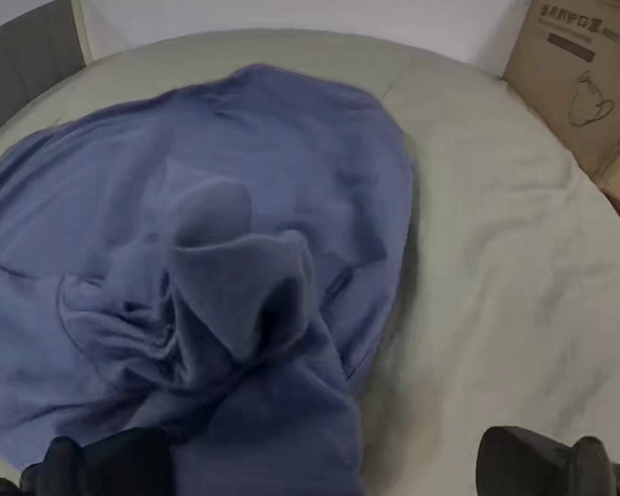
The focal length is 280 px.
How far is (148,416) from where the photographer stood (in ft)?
0.28

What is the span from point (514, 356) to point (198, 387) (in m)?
0.16

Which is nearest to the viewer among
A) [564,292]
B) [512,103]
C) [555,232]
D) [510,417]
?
[510,417]

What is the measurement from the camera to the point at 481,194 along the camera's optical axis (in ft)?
0.68

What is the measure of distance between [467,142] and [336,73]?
0.20 metres

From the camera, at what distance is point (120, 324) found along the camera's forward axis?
0.353 ft

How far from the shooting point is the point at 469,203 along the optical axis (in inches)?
7.76

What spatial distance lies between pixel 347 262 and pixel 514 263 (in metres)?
0.13

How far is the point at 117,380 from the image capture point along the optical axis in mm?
91

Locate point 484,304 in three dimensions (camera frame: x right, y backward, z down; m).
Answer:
(0.103, -0.144, 0.030)

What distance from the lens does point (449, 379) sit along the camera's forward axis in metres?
0.12

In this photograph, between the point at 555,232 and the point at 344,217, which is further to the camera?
the point at 555,232

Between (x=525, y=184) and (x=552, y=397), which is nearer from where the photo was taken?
(x=552, y=397)

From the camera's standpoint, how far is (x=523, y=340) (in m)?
0.13

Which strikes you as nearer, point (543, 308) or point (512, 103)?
point (543, 308)

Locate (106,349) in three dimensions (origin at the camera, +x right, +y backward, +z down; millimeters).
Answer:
(-92, -100, 41)

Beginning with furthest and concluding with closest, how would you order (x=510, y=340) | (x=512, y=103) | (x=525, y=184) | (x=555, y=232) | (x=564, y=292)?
(x=512, y=103) → (x=525, y=184) → (x=555, y=232) → (x=564, y=292) → (x=510, y=340)

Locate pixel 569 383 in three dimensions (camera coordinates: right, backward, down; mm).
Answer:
(165, -113, 77)

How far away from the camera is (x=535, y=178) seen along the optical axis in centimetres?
25.0

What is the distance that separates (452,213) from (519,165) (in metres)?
0.17

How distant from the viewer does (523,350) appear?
12.7 cm

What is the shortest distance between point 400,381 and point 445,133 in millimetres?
260

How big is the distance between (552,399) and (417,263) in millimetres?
120
